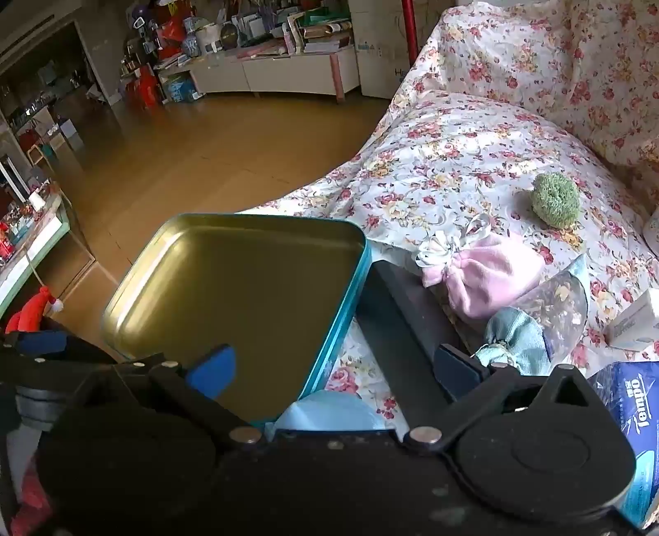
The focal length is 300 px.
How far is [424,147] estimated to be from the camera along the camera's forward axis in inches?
15.53

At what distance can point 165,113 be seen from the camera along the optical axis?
2.06 metres

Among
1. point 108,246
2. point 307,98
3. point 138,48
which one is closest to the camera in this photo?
point 108,246

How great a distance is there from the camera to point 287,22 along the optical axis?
1165 millimetres

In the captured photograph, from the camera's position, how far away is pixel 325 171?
107.1cm

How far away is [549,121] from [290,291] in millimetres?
613

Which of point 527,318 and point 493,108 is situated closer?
point 527,318

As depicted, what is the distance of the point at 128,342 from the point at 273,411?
22.4 centimetres

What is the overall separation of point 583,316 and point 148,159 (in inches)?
78.96

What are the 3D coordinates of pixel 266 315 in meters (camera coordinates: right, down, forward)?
(-0.066, 0.041, 0.279)

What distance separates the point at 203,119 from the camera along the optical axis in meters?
1.69

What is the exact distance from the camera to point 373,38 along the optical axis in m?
1.14

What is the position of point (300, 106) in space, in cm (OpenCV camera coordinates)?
(-20.1, -88.7, 149.3)

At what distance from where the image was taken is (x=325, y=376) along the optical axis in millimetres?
212

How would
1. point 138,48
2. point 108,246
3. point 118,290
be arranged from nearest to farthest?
1. point 118,290
2. point 108,246
3. point 138,48

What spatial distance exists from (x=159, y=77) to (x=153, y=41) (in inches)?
20.51

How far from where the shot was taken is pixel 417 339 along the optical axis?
0.18 meters

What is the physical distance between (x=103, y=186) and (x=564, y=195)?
2.12 meters

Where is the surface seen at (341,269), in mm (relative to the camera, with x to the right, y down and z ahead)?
(3, -2, 292)

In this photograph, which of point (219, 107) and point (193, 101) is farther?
point (193, 101)

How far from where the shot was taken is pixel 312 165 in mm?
1111

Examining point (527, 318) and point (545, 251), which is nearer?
point (527, 318)

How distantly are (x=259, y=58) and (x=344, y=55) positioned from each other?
0.56m
